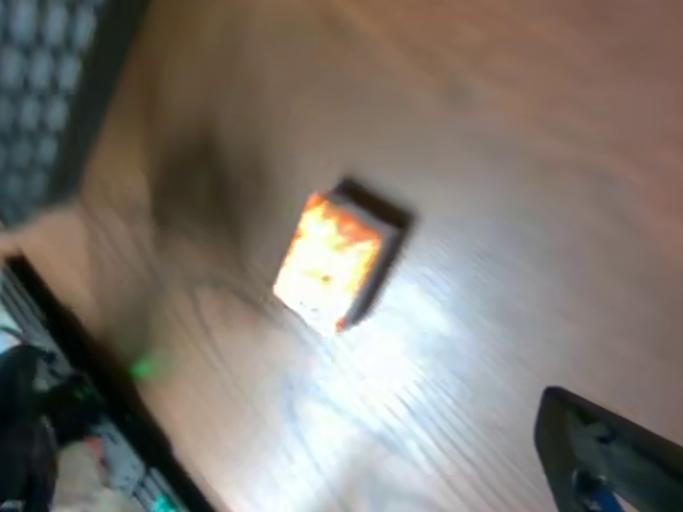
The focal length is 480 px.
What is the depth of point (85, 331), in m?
0.50
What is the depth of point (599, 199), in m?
0.22
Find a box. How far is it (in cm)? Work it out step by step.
Pixel: (337, 256)
Edges: (306, 322), (371, 190)
Apparent size = sqrt((371 - 306)**2 + (322 - 190)**2) = 147 px
True size ~ 8.8 cm
Depth = focal length * true size / apparent size = 480 * 8.8 / 147 = 28.7 cm
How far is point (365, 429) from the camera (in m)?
0.32
